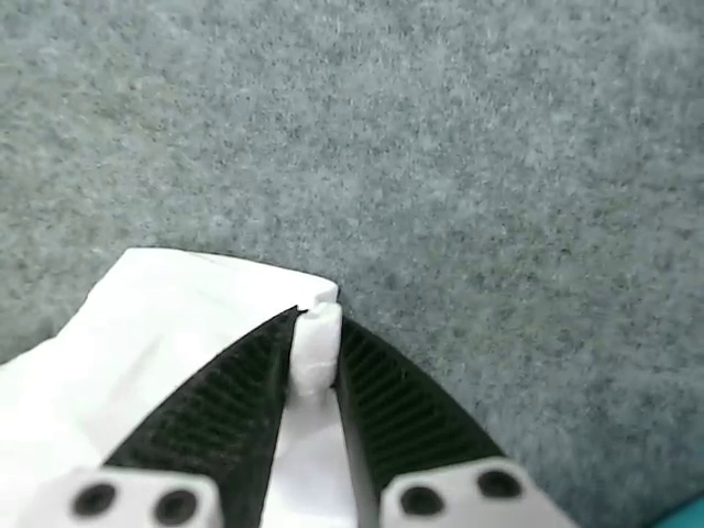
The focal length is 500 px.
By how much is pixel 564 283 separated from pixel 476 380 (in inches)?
1.51

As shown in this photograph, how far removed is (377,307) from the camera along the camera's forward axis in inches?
5.82

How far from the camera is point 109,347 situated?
13.9cm

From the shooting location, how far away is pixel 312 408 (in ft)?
0.431

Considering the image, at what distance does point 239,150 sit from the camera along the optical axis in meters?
0.145

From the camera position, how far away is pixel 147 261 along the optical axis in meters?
0.143

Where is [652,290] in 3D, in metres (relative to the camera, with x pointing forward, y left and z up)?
(0.147, -0.090, -0.010)

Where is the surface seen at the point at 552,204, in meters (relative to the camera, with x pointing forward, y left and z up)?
(0.146, -0.060, 0.015)

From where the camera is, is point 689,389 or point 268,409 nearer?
point 268,409

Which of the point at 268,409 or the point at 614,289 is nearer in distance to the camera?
the point at 268,409

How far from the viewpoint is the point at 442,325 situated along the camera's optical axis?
0.486 ft

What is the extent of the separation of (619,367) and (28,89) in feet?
0.627

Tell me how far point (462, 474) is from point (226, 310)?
0.264 feet

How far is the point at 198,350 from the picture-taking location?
13.5 centimetres

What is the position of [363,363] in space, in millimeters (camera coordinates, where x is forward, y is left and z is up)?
(114, -4, -24)

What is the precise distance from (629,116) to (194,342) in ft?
0.453

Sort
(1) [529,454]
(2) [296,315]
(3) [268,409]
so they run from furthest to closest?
(1) [529,454]
(2) [296,315]
(3) [268,409]

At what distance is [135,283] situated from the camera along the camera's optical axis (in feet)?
0.462

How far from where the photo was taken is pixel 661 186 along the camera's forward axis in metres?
0.145

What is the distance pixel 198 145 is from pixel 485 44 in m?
0.087

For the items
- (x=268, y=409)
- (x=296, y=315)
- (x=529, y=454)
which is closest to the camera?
(x=268, y=409)

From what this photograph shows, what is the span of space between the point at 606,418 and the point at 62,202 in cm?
17.3

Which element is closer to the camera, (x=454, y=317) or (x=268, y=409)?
(x=268, y=409)
